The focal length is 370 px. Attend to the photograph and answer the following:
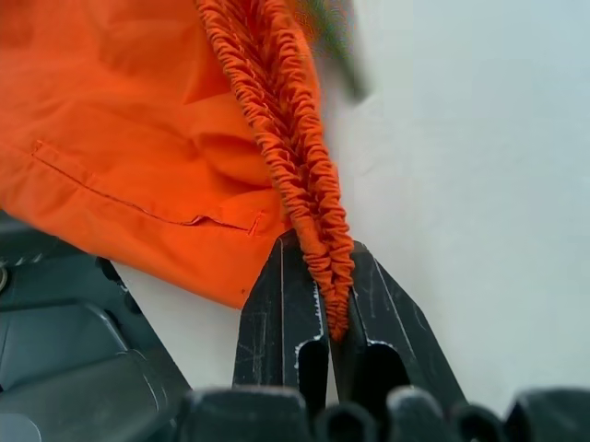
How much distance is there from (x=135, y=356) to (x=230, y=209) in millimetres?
332

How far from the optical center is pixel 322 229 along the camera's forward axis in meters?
0.070

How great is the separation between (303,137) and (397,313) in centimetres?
3.7

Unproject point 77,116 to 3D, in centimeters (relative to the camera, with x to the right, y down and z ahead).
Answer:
(-9.1, -4.5, 15.4)

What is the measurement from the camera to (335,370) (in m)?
0.068

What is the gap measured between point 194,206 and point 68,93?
0.287ft

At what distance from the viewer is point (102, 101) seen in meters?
0.152

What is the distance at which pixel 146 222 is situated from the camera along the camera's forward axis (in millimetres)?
134

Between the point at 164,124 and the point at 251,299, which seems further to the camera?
the point at 164,124

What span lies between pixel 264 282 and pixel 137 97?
117 millimetres

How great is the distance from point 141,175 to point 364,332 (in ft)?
0.372

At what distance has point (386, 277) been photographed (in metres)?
0.068

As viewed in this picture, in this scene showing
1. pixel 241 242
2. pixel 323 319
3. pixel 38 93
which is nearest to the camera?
pixel 323 319

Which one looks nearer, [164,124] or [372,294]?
[372,294]

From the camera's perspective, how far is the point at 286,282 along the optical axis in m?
0.066

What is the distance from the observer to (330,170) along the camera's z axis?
7.1cm

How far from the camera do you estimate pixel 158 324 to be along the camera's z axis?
16.3cm

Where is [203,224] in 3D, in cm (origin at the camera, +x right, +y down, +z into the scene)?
(-3.0, 0.1, 12.4)

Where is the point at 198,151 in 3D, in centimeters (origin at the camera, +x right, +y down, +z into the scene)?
(-3.3, -2.5, 13.2)

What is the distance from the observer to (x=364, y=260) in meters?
0.070

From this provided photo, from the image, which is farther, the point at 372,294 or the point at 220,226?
the point at 220,226

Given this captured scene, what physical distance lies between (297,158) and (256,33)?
1.24 inches

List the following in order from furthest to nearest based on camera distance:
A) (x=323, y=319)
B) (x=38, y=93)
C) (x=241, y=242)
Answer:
1. (x=38, y=93)
2. (x=241, y=242)
3. (x=323, y=319)
